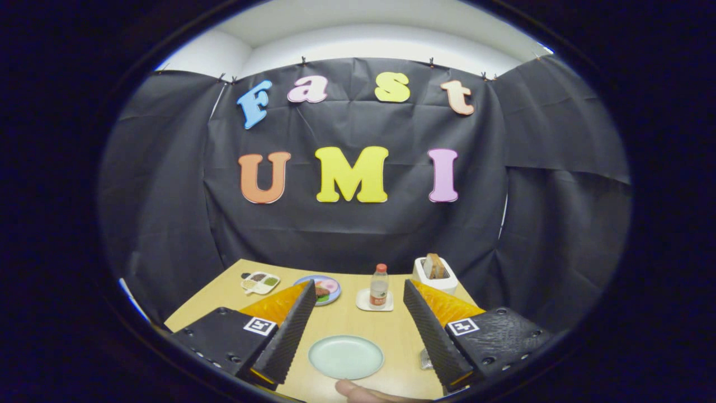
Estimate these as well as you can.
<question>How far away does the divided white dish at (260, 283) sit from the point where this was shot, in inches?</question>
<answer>approximately 24.9 inches</answer>
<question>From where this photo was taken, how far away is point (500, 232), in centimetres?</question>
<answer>approximately 81.6 centimetres</answer>
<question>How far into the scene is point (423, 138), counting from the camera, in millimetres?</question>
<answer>approximately 832 millimetres</answer>
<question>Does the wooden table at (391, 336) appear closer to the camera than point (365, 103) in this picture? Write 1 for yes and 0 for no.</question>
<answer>1</answer>
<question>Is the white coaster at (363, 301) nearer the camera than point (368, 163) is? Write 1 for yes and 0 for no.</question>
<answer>1</answer>
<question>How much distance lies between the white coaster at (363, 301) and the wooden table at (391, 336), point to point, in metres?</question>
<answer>approximately 0.212 metres</answer>
